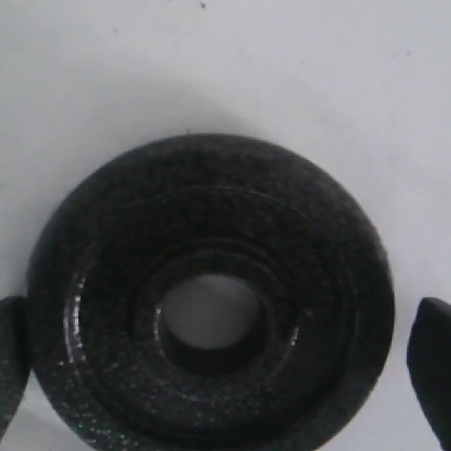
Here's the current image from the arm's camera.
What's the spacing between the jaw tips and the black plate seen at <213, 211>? Approx. 3.4 centimetres
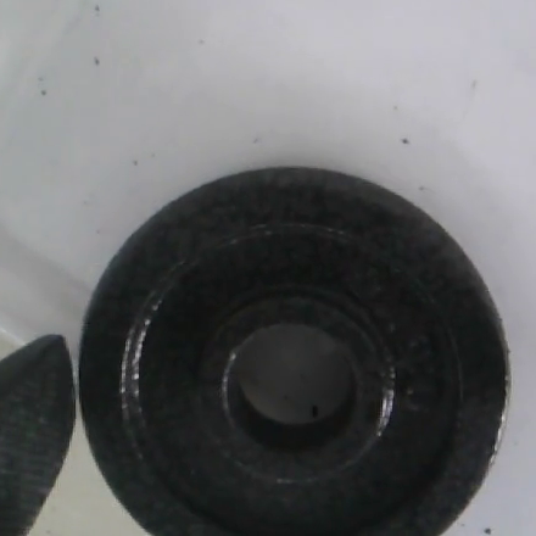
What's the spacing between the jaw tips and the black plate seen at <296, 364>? Approx. 2.5 centimetres
